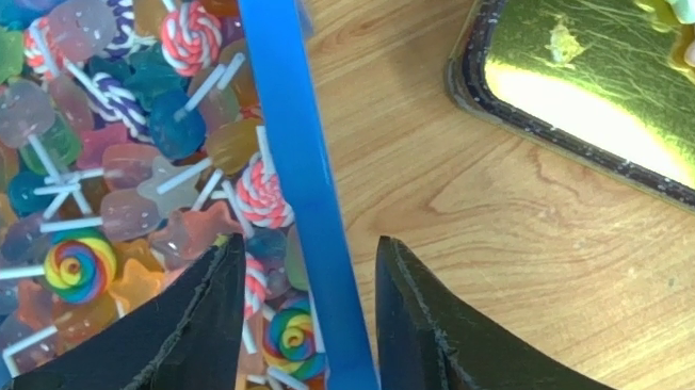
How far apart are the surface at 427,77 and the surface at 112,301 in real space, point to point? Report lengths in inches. Roughly 5.3 inches in a straight line.
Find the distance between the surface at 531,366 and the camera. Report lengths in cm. It's about 8.2 centimeters away.
